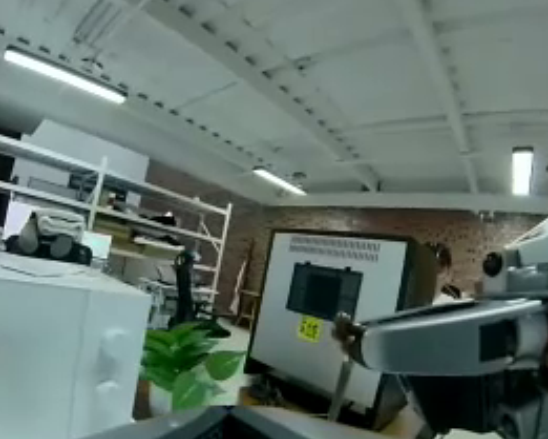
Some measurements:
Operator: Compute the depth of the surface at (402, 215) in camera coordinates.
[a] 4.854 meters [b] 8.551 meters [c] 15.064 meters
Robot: a
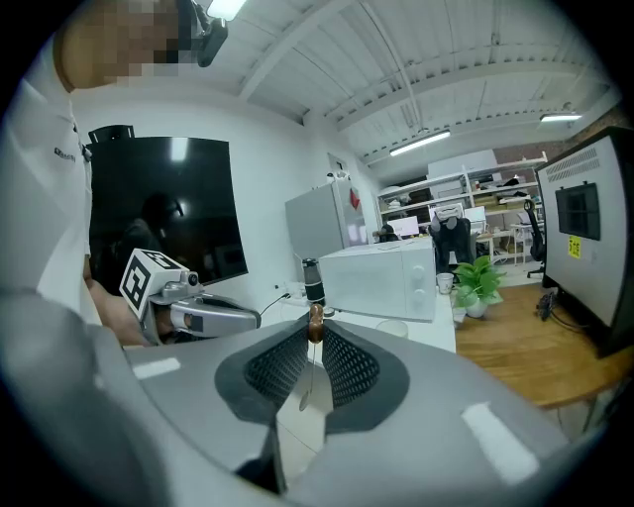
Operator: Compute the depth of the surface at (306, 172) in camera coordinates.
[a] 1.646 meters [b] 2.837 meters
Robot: a
